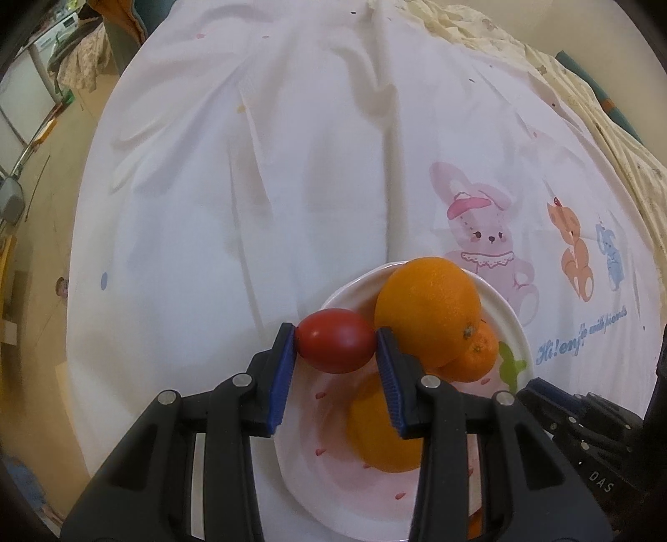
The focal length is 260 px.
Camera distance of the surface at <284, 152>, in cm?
About 17.4 cm.
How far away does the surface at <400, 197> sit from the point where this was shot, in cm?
I'd say 18.2 cm.
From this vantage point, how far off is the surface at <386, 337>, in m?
Somewhere near 0.106 m.
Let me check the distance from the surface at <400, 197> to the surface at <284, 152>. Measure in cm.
Roughly 9.2 cm in a straight line.
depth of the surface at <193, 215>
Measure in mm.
Its depth is about 142 mm.
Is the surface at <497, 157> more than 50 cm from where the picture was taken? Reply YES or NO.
NO
